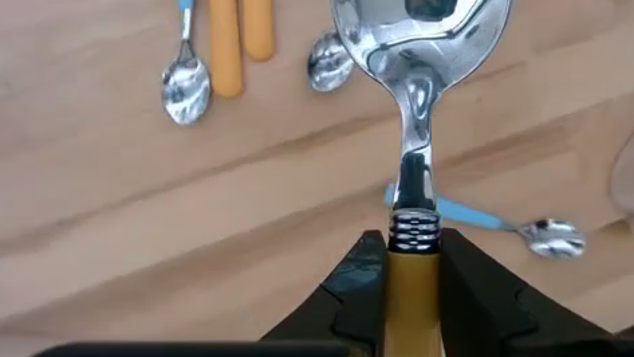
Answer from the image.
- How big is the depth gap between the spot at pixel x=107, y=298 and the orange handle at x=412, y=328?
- 20.9 cm
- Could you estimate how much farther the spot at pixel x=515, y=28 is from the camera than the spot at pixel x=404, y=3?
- 19.5 cm
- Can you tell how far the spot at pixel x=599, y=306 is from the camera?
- 32.2 cm
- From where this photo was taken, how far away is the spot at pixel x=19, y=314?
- 29.6 cm
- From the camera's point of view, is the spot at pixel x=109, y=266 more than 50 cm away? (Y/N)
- N
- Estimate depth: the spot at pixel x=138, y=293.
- 29.9 cm
